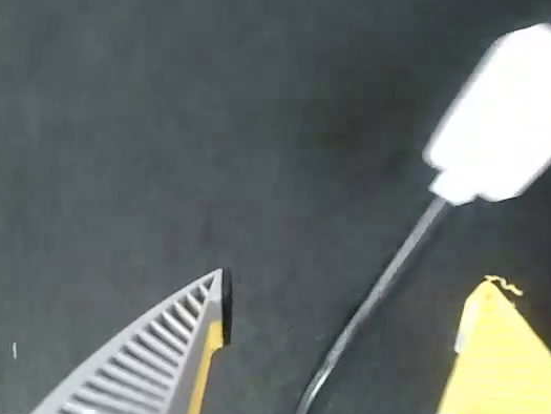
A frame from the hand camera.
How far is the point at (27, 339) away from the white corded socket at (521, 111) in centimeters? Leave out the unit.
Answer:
20.7
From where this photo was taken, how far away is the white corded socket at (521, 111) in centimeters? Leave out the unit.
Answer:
14.5
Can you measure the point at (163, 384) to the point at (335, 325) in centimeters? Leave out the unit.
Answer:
11.1
